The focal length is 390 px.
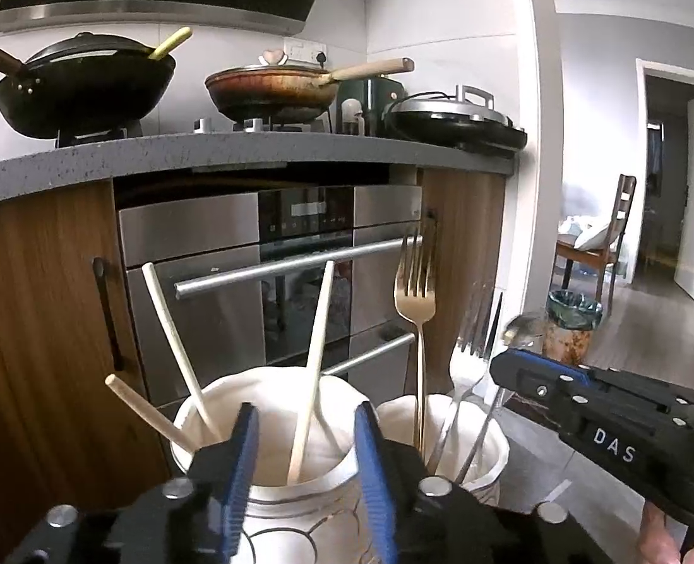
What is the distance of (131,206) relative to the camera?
16.72 inches

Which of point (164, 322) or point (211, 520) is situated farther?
point (164, 322)

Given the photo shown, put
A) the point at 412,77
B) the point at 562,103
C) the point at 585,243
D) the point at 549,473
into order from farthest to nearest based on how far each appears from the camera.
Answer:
the point at 585,243, the point at 412,77, the point at 562,103, the point at 549,473

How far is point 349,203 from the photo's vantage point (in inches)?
26.02

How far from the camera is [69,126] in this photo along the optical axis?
1.618 ft

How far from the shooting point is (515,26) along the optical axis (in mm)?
890

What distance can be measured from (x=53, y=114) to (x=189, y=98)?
539 millimetres

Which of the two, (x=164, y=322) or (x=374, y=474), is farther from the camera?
(x=164, y=322)

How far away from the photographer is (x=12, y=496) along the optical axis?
33.0cm

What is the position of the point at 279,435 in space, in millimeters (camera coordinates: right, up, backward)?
(-32, -75, -177)

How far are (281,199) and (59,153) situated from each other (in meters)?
0.323

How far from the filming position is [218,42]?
0.940 metres

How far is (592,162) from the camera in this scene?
9.325 ft

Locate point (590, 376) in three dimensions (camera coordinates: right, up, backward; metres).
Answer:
(0.134, -0.047, -0.177)

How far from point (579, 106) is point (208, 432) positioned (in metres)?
3.799

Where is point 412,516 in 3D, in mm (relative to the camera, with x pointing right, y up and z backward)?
(15, -48, -70)

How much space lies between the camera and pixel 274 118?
79.9 cm

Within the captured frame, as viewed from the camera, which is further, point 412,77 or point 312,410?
point 412,77

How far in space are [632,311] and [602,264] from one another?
775mm

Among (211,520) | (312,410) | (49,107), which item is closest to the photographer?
(211,520)

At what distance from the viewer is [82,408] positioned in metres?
0.405

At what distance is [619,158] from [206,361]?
3572 mm

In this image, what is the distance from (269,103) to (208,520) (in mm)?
830
